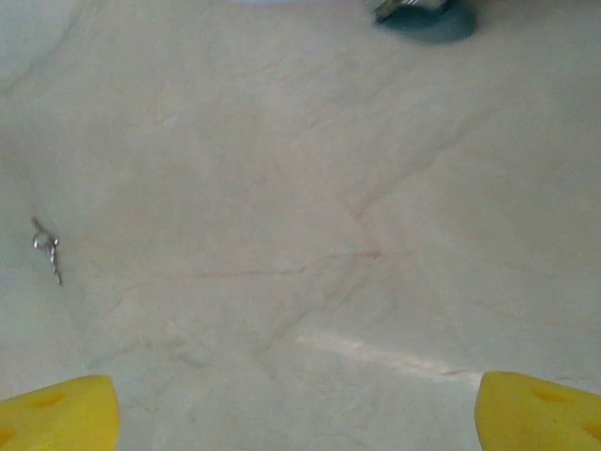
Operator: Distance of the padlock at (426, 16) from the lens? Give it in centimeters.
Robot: roughly 12.9 cm
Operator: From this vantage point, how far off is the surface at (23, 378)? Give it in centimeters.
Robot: roughly 37.0 cm
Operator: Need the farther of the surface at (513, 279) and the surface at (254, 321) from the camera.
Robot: the surface at (254, 321)
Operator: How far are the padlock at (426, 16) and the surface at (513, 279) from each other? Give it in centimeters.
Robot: roughly 9.2 cm
